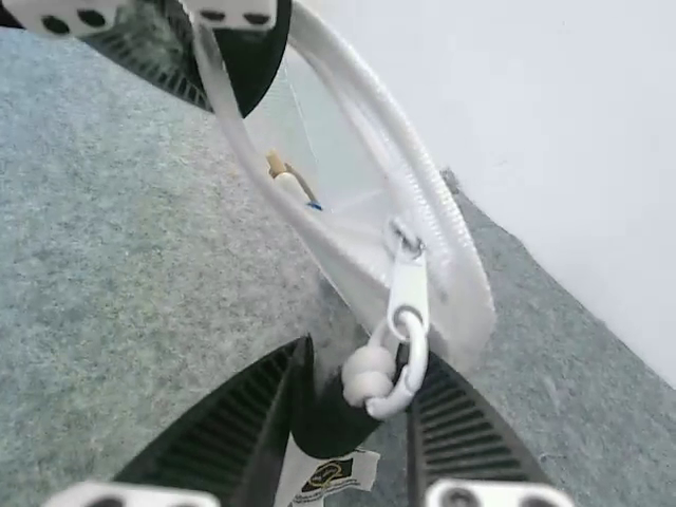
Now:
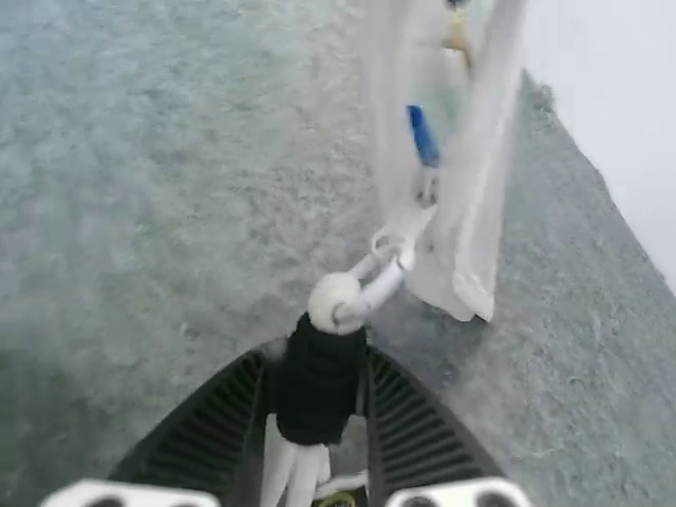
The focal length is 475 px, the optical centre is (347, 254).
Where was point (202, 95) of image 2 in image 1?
[98, 244]
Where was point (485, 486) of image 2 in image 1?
on the gripper
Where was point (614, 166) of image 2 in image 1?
[528, 230]
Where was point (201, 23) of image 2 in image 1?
[95, 177]
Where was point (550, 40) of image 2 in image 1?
[441, 132]
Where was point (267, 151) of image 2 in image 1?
[174, 286]
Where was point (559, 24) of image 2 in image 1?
[444, 118]
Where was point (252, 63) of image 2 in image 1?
[152, 204]
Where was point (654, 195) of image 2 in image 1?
[572, 250]
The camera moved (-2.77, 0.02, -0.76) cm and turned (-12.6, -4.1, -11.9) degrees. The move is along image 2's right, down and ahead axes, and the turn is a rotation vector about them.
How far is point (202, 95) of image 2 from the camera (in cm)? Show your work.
Match in image 1: (98, 244)
Lens distortion: small
Corrected for the turn = (98, 244) rotated by (12.6, 4.1, 11.9) degrees = (149, 91)
Disparity in x = 149 - 202 = -53 px
Pixels from centre = 149 - 347 = -198 px
Depth = (focal length × move right - pixels from centre × move ahead) / disparity = (475 × (-2.77) - (-198) × (-0.76)) / (-53) = (-1315.75 - 150.48) / (-53) = -1466.23 / (-53) = 27.7 cm
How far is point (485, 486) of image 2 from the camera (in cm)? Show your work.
Match in image 1: it moves with the camera, so can't triangulate
Depth ≈ 7.7 cm
